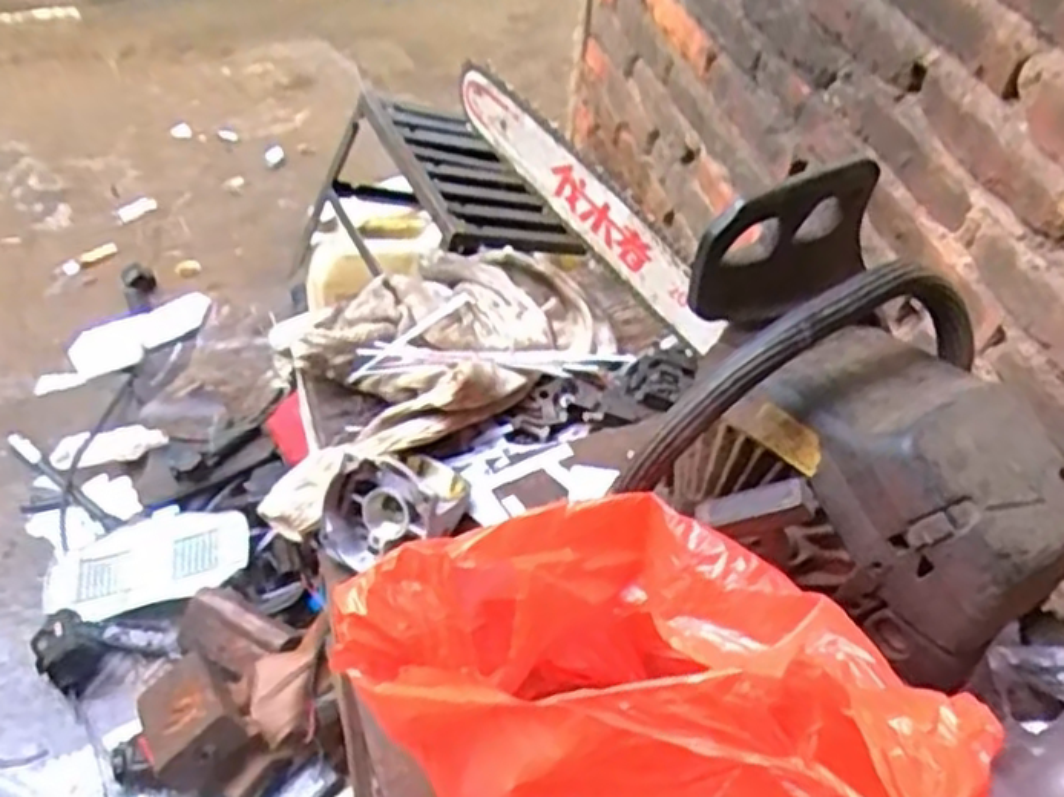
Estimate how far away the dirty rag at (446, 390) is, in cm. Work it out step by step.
Endpoints: (256, 510), (585, 299)
Real size ≈ 33.9 cm
Apparent size = √((585 − 256)² + (510 − 299)²) = 391 px
Focal length ≈ 920 px
Depth = focal length × real size ÷ apparent size = 920 × 33.9 ÷ 391 = 79.8 cm
